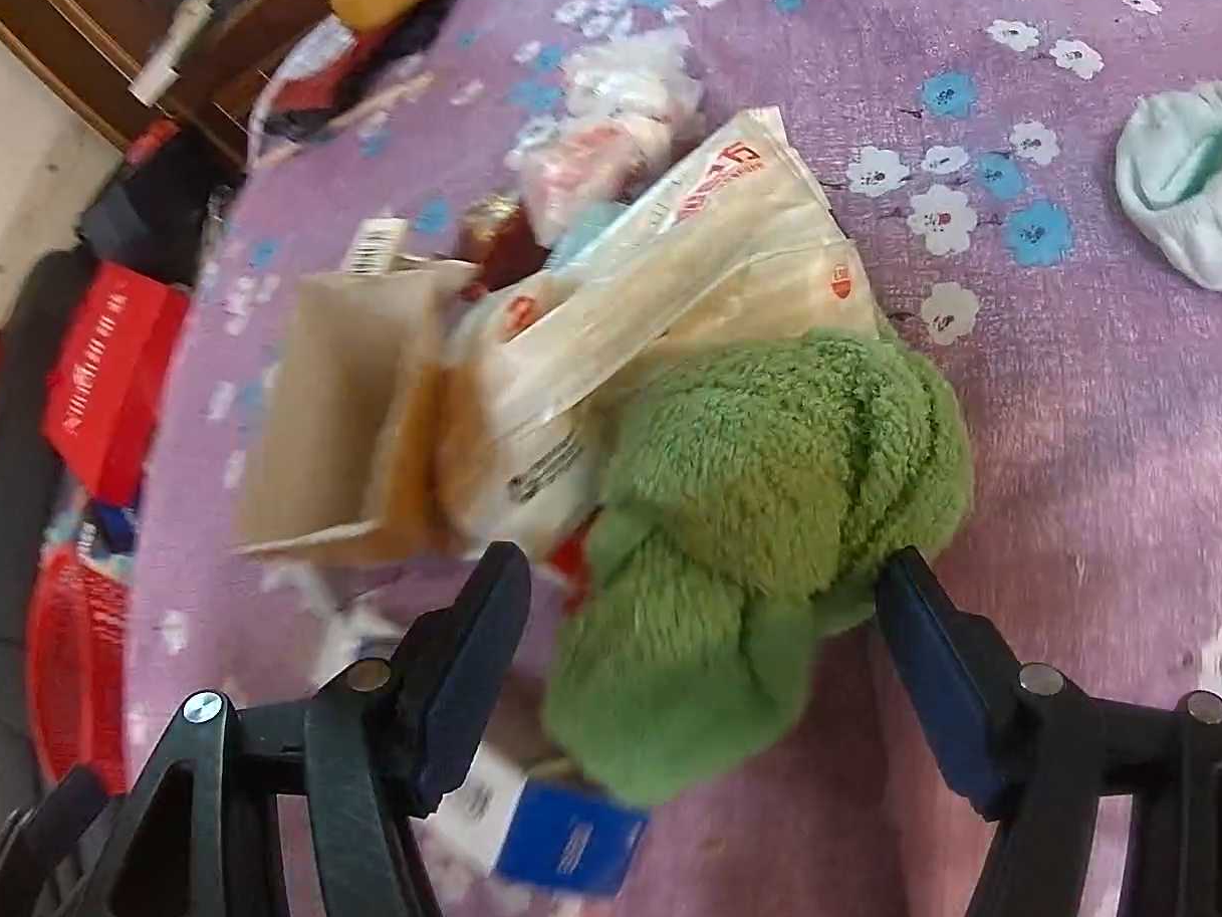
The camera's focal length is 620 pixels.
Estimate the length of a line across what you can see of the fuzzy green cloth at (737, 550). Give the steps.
Actual span: about 6.2 cm
Endpoints: (602, 436), (836, 635)
Apparent span = sqrt((836 - 602)^2 + (635 - 436)^2) = 307 px
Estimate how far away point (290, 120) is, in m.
0.355
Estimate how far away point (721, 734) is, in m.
0.102
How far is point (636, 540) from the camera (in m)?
0.108
